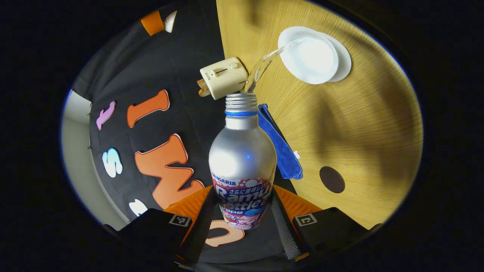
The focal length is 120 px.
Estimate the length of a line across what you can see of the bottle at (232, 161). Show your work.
Real size ≈ 5.7 cm
Endpoints: (208, 161), (276, 161)
Apparent size = 276 - 208 = 68 px
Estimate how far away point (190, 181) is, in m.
0.451
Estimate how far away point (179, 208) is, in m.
0.081
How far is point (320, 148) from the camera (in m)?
0.195
